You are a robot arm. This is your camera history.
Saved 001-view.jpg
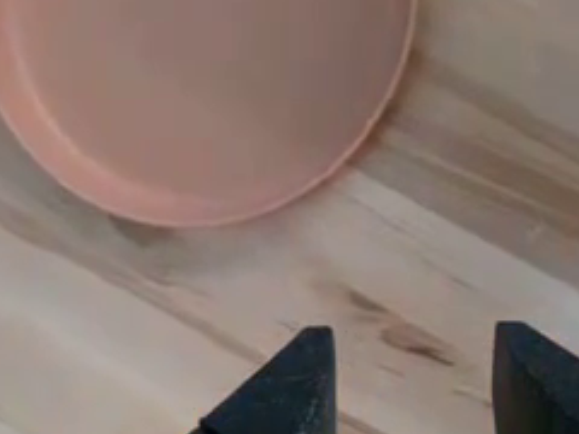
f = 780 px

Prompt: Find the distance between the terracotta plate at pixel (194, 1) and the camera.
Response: ~0.331 m

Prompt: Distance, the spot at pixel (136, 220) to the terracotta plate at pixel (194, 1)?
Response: ~0.096 m

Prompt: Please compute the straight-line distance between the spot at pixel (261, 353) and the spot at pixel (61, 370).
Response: ~0.094 m

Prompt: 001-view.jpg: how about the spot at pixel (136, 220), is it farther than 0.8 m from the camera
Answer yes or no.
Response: no

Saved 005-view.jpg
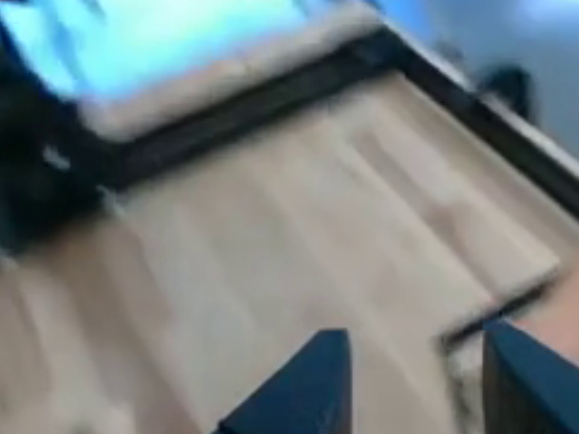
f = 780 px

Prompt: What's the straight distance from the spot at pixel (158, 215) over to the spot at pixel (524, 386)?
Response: ~0.641 m

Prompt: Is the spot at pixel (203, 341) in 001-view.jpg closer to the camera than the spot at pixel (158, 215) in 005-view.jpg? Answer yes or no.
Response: yes

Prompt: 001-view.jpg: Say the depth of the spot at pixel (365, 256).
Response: ~0.323 m

